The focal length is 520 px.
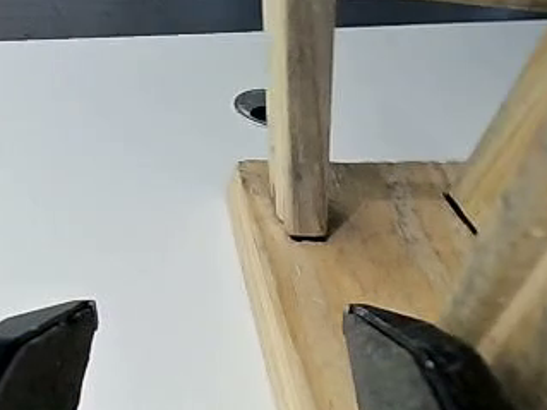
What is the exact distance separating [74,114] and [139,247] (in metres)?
0.129

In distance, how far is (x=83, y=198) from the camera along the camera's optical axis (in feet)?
0.860

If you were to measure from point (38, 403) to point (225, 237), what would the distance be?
0.615 ft

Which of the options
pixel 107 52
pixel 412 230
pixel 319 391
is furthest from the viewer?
pixel 107 52

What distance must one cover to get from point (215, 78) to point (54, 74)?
4.42 inches

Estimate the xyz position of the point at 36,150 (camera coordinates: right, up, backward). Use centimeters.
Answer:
(-13.1, 3.0, -28.8)

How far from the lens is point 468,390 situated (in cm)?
6.3

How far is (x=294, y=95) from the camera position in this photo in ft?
0.669

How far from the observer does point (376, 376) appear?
81 mm

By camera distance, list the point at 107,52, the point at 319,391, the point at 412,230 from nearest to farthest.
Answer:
the point at 319,391, the point at 412,230, the point at 107,52

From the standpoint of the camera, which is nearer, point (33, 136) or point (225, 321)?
point (225, 321)

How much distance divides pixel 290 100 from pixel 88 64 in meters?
0.231

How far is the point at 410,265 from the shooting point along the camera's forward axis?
0.229 m

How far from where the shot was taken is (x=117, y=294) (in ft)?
0.701

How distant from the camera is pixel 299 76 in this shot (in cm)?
20.0

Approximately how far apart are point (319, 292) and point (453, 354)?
0.453ft

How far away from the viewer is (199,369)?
0.190 metres

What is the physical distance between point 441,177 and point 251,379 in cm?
16.9

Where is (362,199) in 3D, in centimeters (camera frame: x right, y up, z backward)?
(4.5, 0.2, -26.9)

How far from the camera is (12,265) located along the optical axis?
0.217m

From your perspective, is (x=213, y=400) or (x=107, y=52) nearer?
(x=213, y=400)

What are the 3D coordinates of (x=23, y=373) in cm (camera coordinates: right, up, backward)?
(-3.4, -2.3, -6.6)

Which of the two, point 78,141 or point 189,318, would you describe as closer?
point 189,318
